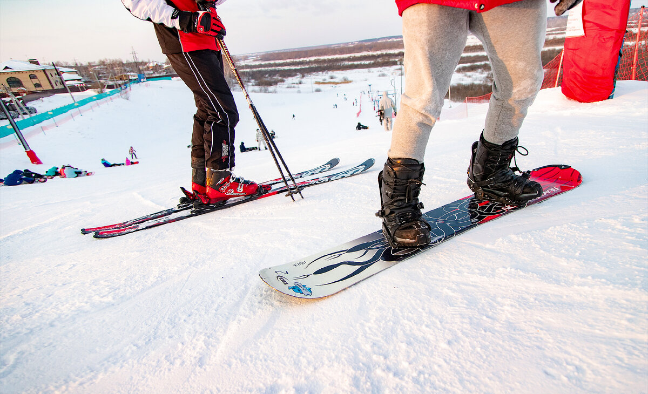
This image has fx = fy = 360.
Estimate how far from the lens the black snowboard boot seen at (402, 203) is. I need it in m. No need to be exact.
1.2
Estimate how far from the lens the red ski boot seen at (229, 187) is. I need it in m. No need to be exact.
1.9
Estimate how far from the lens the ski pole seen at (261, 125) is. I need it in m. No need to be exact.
2.0
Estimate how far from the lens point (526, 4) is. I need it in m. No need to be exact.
1.1
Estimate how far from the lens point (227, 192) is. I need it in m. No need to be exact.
1.9
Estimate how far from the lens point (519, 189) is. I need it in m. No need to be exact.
1.3
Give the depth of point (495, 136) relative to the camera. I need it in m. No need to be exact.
1.4
